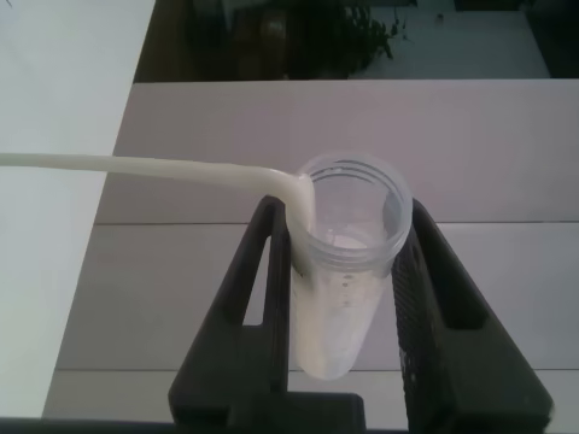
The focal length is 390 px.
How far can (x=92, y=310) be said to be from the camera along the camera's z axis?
102.9 cm

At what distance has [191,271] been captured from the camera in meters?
1.07

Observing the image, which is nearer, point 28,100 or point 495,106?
point 28,100

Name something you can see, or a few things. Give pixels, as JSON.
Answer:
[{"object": "tube", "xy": [345, 259]}]

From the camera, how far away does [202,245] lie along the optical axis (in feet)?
3.62

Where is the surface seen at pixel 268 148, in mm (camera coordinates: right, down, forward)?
(-58, -190, 1102)

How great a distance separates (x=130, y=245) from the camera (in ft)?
3.64

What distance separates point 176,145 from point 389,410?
86.4 cm

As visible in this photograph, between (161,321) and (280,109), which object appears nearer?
(161,321)

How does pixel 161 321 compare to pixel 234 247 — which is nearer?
pixel 161 321

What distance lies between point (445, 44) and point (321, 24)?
1136mm

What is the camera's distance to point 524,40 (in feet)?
11.27

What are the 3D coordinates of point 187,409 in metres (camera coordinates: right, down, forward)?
(-0.016, 0.031, 0.063)

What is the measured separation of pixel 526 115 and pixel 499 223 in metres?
0.32

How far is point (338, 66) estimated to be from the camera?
3.43 m

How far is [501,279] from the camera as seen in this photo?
1051 millimetres

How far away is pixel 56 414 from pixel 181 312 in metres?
0.34

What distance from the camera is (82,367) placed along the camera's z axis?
0.97m
